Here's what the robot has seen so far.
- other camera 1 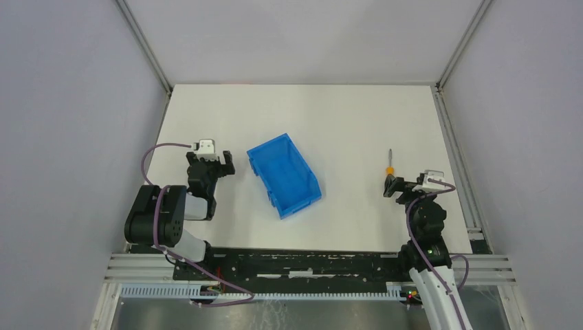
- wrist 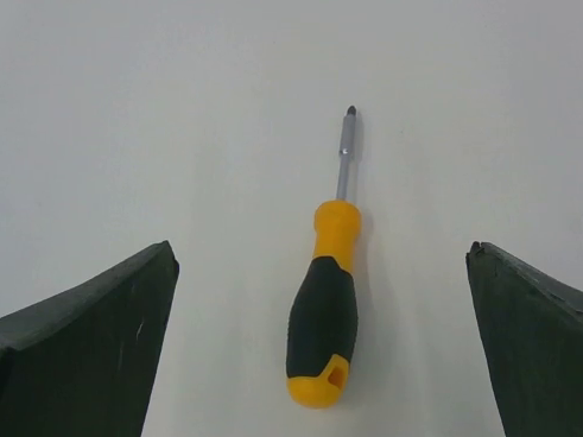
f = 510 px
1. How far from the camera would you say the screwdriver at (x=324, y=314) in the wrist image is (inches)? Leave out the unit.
9.5
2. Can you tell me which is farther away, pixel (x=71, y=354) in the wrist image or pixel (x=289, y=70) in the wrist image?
pixel (x=289, y=70) in the wrist image
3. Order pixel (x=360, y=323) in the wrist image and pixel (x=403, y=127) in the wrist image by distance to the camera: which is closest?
pixel (x=360, y=323) in the wrist image
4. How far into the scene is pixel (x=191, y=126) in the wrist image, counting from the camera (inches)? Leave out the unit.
14.5
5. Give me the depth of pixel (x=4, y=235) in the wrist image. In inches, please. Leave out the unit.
13.6
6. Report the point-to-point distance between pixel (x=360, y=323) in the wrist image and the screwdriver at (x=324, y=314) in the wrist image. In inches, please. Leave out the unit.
1.5
